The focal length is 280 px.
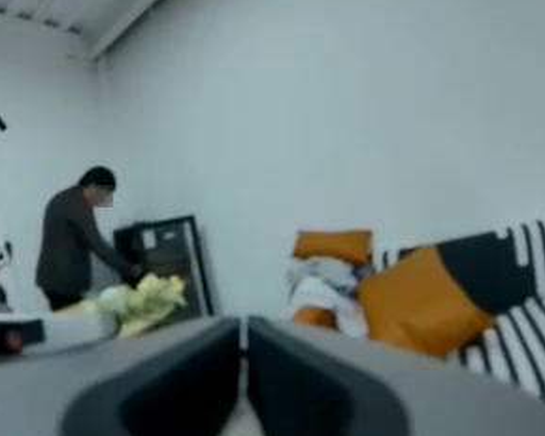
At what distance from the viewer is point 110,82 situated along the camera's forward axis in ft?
7.30

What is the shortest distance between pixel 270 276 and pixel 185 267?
0.53m

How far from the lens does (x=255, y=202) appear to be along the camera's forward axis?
1617 millimetres

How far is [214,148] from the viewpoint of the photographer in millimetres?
1708

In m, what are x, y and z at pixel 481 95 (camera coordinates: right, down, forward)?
(0.892, -0.483, 0.992)

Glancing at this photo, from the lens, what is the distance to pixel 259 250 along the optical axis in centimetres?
164.6

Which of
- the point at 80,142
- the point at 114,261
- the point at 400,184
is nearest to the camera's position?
the point at 400,184

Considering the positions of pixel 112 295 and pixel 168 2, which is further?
pixel 168 2

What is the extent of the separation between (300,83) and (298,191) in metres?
0.56

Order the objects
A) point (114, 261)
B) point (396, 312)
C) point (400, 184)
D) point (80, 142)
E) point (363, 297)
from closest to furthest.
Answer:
point (396, 312), point (363, 297), point (400, 184), point (114, 261), point (80, 142)

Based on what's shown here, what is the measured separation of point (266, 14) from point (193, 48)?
60.1 cm

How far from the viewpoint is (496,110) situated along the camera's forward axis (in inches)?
38.36

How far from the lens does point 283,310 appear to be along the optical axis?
5.312 ft

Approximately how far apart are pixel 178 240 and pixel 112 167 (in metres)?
1.17

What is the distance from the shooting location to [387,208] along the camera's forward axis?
50.03 inches

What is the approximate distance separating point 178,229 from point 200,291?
420mm

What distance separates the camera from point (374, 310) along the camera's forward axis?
93.9 centimetres

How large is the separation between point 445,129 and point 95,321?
4.388 ft

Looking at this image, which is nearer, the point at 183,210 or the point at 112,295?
the point at 112,295

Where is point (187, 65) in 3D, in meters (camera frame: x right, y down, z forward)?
(-0.579, -1.058, 1.728)

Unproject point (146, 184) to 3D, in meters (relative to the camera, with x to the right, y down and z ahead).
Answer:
(-1.001, -0.258, 2.096)

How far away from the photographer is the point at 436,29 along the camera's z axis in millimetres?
1018

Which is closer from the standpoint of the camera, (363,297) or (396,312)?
(396,312)
